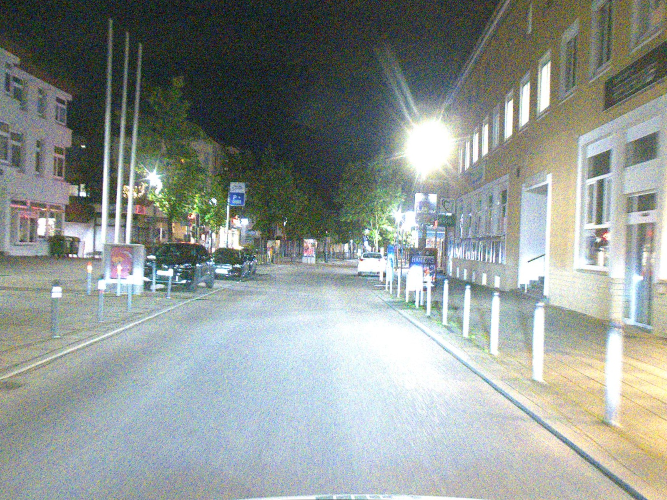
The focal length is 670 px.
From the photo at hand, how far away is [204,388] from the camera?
722cm

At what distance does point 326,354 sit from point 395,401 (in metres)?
3.07

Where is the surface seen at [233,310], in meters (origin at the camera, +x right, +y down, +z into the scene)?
(-2.46, 1.41, 16.57)

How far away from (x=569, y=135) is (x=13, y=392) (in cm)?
1634

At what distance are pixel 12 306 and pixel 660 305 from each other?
43.5 feet

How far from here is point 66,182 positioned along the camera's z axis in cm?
4916

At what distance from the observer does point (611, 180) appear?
15892 mm

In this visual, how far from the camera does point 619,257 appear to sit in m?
15.2

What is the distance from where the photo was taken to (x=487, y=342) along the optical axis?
37.3 ft

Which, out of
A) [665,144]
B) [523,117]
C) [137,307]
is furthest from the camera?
[523,117]

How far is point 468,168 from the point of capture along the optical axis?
38550 millimetres

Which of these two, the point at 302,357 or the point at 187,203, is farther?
the point at 187,203

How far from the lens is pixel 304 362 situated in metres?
9.07

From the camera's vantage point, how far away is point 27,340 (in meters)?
10.0

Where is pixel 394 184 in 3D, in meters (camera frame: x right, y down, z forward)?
(5.21, -5.32, 57.45)

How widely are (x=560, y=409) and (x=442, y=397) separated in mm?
1198

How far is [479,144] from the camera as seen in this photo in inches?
1352

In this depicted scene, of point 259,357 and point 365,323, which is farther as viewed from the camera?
point 365,323

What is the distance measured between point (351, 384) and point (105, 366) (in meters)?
3.11

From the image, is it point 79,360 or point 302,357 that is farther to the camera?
point 302,357

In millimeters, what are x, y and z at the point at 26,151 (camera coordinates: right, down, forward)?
(-19695, -6044, 43171)

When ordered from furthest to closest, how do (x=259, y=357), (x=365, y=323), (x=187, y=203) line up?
(x=187, y=203) → (x=365, y=323) → (x=259, y=357)

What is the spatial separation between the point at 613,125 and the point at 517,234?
966cm
